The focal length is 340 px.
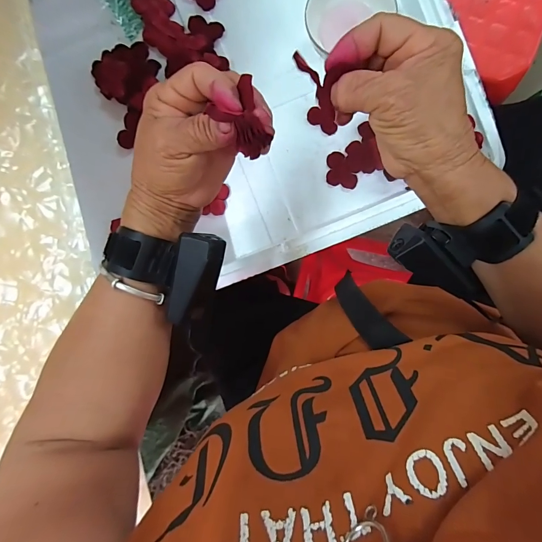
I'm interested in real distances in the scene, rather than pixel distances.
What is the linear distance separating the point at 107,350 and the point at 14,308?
0.126m

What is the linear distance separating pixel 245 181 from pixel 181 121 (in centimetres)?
25.9

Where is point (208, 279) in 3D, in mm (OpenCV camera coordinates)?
(-46, 5, 262)

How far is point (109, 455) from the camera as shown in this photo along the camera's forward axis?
0.256 m

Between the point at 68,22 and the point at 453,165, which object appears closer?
the point at 453,165

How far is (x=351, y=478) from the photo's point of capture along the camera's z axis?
6.69 inches

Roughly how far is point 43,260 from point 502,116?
20.55 inches

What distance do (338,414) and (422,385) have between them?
0.051 metres

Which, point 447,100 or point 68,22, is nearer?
point 447,100

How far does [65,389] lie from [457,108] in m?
0.310

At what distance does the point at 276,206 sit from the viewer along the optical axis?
47.9 centimetres

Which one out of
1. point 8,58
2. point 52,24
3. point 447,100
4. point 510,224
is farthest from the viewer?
point 52,24

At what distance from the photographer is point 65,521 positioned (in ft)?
0.695

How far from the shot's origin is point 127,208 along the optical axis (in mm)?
265

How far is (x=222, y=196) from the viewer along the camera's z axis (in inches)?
18.96

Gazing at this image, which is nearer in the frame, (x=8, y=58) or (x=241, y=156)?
(x=8, y=58)

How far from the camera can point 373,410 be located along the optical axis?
19.5 centimetres

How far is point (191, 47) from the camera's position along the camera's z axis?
44.4 centimetres

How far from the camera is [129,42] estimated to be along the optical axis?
1.550 ft

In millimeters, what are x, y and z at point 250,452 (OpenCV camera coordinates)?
(-9, 97, 194)

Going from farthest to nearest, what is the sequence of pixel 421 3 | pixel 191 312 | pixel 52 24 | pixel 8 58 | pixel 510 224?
1. pixel 52 24
2. pixel 421 3
3. pixel 8 58
4. pixel 191 312
5. pixel 510 224

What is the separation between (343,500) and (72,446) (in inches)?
7.09

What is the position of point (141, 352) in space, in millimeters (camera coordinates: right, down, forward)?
(-96, 60, 269)
